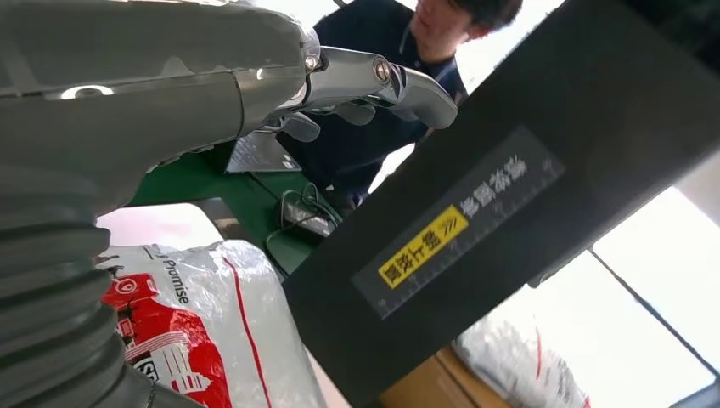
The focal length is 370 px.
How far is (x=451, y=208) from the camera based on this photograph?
32.2 centimetres

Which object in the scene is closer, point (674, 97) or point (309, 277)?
point (674, 97)

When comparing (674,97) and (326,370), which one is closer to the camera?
(674,97)

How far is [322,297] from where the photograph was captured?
0.380 meters

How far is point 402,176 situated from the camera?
0.336m

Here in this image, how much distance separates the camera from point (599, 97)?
0.274 meters

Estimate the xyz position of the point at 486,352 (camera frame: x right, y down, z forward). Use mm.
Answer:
(134, 156, 393)

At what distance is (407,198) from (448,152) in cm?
5.5

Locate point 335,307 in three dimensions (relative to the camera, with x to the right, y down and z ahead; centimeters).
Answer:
(-2.7, 10.2, 37.5)

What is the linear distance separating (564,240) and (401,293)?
0.147 metres

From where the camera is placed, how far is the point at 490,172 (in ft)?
1.006

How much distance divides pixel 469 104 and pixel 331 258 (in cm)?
19.5

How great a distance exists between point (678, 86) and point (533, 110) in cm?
9.5

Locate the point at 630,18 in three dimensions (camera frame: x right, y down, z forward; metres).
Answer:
(0.196, -0.138, 0.264)

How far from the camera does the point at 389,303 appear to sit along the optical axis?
1.156 feet

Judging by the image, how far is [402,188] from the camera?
0.337 m

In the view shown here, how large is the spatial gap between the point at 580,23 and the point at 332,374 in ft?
1.269

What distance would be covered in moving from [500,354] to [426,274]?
0.151m

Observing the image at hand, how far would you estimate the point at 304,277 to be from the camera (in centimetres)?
38.6

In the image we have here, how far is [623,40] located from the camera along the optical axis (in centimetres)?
26.7
